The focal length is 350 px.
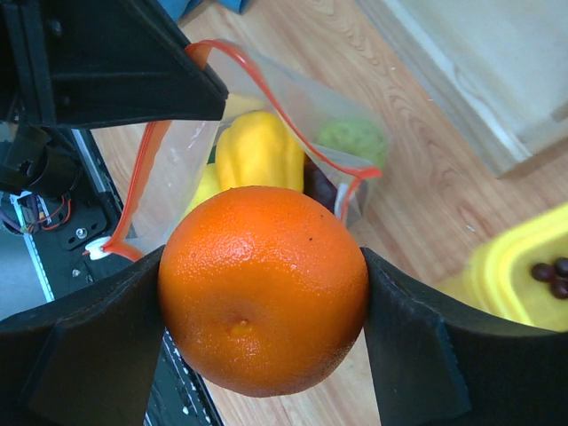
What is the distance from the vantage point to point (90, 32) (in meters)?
0.132

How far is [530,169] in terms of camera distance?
393 mm

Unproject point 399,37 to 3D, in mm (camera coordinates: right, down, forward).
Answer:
(145, -212, 419)

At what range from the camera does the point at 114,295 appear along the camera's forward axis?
0.091 metres

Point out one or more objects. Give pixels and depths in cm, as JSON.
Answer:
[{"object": "orange", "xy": [264, 288], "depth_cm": 10.4}]

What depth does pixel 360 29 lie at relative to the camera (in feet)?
1.521

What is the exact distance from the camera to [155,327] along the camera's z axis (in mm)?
118

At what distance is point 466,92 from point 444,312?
366 millimetres

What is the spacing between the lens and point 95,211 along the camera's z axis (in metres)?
0.452

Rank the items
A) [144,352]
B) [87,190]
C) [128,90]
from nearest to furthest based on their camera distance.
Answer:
[144,352]
[128,90]
[87,190]

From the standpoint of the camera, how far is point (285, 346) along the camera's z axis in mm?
105

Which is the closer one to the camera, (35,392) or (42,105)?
(35,392)

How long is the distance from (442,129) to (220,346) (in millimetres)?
404

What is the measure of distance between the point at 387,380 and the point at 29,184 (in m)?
0.442

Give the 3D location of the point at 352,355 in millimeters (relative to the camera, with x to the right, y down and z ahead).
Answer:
(79, 159, 378)

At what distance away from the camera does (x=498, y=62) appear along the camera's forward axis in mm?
421

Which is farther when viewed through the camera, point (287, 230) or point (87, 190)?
point (87, 190)

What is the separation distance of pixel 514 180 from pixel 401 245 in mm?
150
